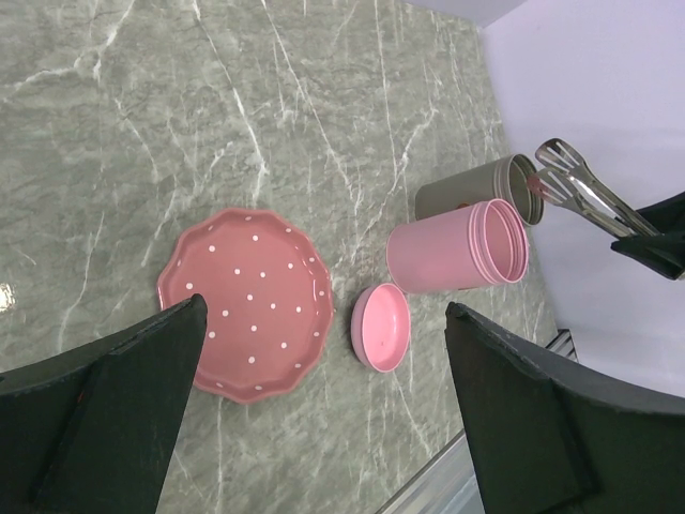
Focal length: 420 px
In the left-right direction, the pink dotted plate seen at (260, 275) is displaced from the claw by 83 mm left.
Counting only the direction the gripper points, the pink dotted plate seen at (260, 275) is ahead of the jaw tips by 191 mm.
